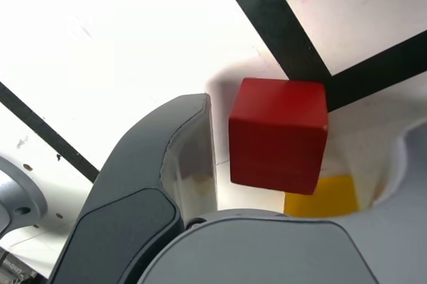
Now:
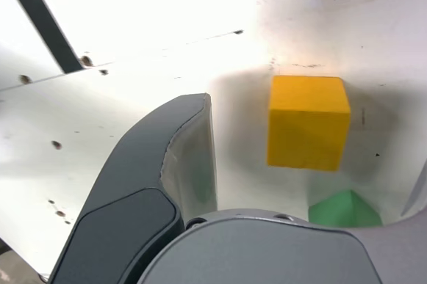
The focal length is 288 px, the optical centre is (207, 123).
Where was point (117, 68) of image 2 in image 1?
hidden
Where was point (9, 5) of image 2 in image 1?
[65, 166]
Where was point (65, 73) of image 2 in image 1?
hidden
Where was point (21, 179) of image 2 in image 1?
hidden
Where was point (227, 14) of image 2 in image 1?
[226, 145]
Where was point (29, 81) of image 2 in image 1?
hidden
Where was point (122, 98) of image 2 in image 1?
hidden
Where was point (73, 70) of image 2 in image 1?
hidden
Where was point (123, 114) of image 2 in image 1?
hidden
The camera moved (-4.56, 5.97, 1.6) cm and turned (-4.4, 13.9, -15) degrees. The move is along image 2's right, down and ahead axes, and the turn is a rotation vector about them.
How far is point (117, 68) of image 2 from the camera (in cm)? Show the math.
In image 1: hidden, so can't triangulate
Depth by eye ≈ 20.2 cm
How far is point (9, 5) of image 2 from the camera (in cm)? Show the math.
In image 1: (65, 166)
Lens distortion: small
With the camera's turn undone = (65, 166) rotated by (4.4, -13.9, 15) degrees = (-39, 94)
Parallax in y = 94 - 5 = 89 px
Pixels from centre = 94 - 123 = -29 px
Depth = (focal length * move down - pixels from centre * move ahead) / parallax = (288 * 5.97 - (-29) * 1.6) / 89 = (1719.36 - (-46.4)) / 89 = 1765.76 / 89 = 19.8 cm
